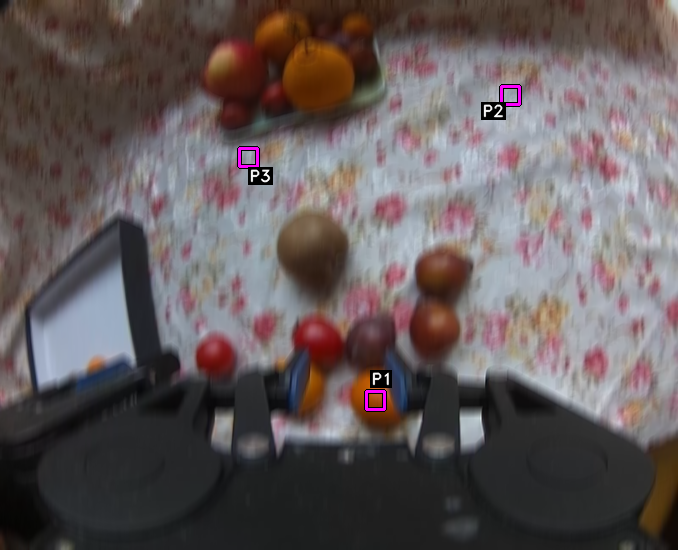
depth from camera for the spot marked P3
11.5 in.
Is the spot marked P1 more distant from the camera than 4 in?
Yes.
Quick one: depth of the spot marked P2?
9.5 in.
